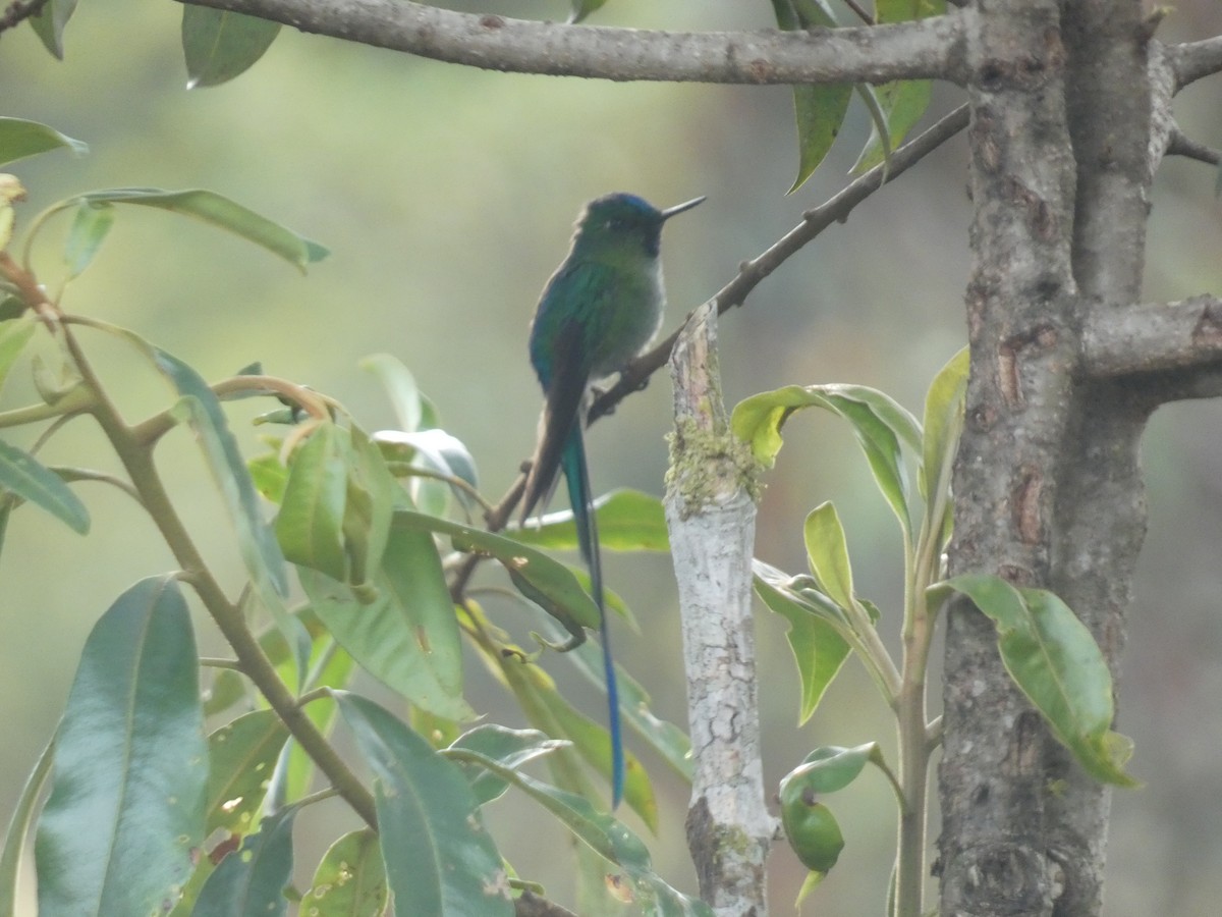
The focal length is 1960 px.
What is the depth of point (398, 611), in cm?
54.1
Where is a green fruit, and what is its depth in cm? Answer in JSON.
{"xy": [809, 824], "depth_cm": 52.4}
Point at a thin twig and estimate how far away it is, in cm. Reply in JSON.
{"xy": [735, 295], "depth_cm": 61.7}
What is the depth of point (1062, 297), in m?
0.554
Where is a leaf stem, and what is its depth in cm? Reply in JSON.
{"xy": [214, 589], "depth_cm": 53.4}
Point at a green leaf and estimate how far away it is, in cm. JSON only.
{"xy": [233, 489], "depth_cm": 49.7}
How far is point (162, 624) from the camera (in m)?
0.539
